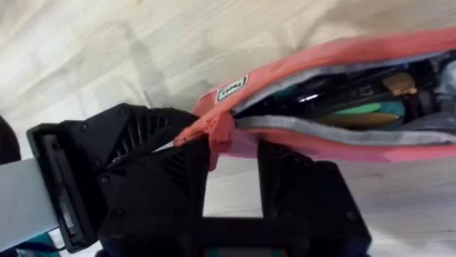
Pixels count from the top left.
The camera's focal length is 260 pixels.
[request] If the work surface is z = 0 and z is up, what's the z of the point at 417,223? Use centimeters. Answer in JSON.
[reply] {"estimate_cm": 0.0}
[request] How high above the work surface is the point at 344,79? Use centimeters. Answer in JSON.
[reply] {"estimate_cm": 3.9}
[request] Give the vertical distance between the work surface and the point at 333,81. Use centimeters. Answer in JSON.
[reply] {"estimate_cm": 4.2}
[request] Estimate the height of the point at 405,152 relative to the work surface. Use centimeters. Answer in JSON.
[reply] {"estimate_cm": 7.8}
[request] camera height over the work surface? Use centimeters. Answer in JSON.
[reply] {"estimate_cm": 26.2}
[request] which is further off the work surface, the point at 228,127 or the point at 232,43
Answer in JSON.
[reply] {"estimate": "point at 228,127"}
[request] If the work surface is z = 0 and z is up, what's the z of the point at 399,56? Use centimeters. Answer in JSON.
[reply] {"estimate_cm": 9.0}
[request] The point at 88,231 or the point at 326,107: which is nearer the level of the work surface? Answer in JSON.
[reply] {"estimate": "point at 326,107"}
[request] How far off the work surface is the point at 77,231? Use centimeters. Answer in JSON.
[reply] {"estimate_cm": 16.6}
